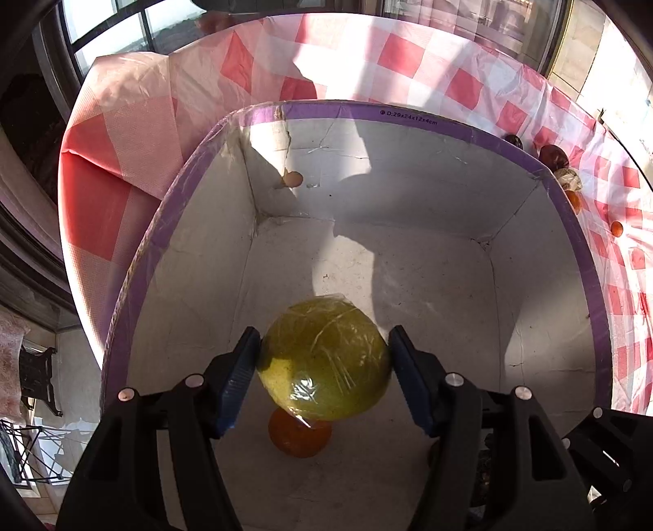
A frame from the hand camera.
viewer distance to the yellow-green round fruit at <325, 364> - 92 millimeters
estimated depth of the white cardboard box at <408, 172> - 181 millimeters
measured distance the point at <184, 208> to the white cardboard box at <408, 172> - 160 millimeters
